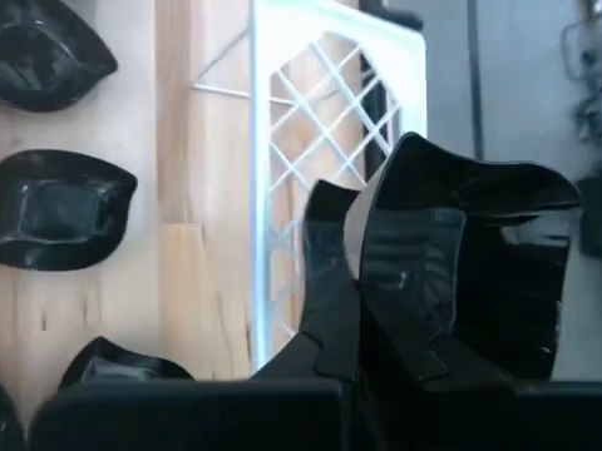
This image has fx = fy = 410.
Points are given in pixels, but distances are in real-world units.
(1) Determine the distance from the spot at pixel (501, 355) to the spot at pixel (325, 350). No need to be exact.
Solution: approximately 9 centimeters
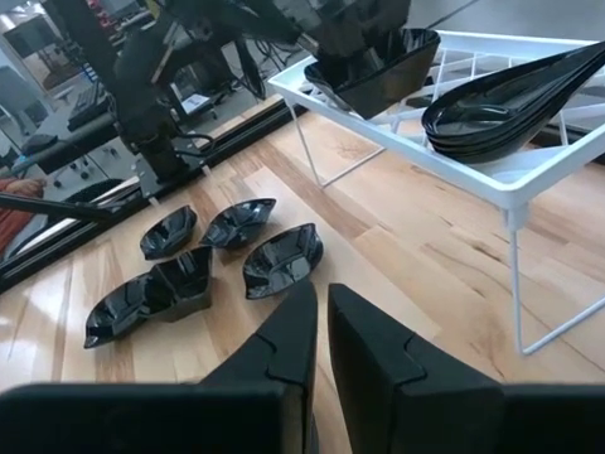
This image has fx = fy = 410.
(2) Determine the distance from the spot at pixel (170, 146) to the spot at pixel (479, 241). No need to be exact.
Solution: approximately 53 centimeters
